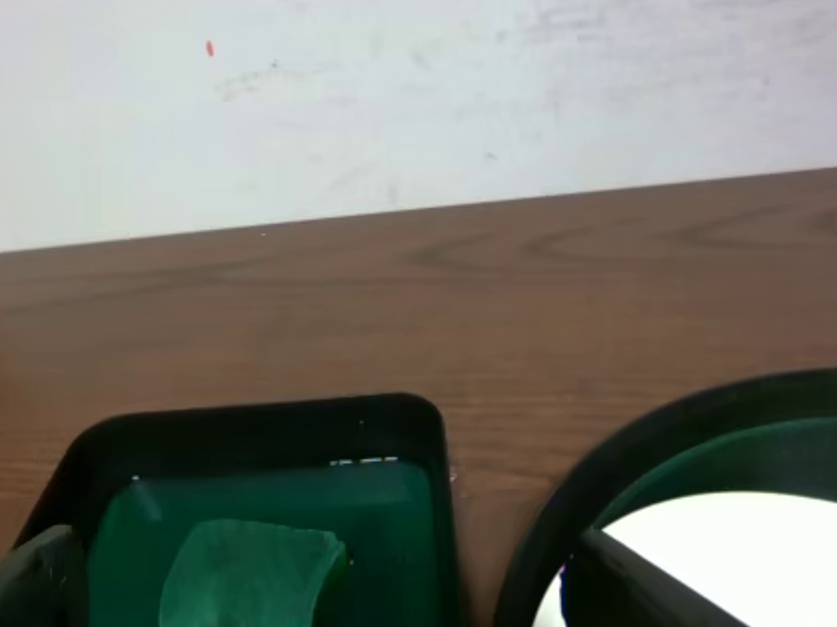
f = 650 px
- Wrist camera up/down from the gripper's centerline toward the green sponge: down
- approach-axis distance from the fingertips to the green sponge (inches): 5
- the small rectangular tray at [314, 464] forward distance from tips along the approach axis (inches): 8
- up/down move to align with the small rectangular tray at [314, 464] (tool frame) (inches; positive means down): 5
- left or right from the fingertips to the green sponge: left
